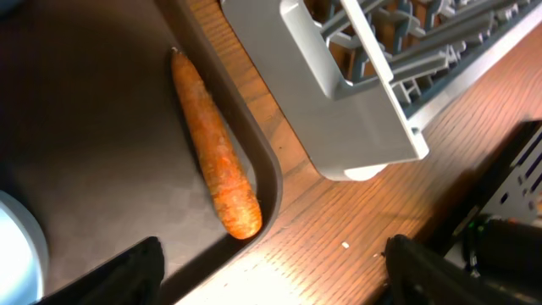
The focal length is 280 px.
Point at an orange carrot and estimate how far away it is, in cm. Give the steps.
Position in the image: (234, 198)
Endpoints: (172, 56), (250, 237)
Apparent size = √((250 - 172)² + (237 - 56)²) = 197 px
Real size ≈ 12.7 cm
Depth = focal length · real size / apparent size = 280 · 12.7 / 197 = 18.1 cm
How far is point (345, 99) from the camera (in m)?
0.16
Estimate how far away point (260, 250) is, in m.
0.21
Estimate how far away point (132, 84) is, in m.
0.17
